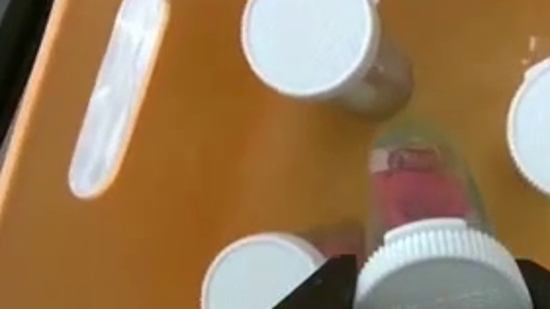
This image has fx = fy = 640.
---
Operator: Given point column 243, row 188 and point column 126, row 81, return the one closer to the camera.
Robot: point column 126, row 81
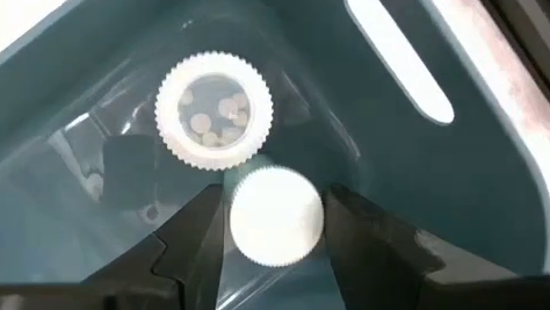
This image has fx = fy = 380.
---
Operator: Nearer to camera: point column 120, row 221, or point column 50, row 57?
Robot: point column 50, row 57
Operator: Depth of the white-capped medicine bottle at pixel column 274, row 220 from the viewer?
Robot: 9.2 cm
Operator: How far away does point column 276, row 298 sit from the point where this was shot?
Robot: 16.6 cm
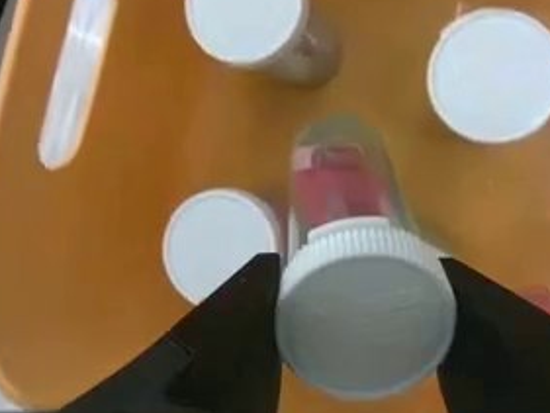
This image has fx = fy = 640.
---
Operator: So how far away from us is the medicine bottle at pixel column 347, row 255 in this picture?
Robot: 9.3 cm
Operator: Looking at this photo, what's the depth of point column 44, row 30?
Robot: 13.7 cm
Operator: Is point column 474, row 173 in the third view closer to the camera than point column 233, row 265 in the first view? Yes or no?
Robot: no
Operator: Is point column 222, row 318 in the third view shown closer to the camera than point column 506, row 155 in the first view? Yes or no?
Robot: yes
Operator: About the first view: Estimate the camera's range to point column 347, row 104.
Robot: 16.1 cm
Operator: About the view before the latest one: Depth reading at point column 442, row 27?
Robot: 9.0 cm
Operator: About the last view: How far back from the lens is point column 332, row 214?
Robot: 10.8 cm
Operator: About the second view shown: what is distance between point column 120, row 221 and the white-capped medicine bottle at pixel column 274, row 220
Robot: 9.0 cm
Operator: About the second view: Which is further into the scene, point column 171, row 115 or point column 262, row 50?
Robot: point column 262, row 50
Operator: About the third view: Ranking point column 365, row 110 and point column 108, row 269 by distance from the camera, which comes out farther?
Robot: point column 365, row 110
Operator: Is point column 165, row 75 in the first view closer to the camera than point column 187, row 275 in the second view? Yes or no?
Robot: no
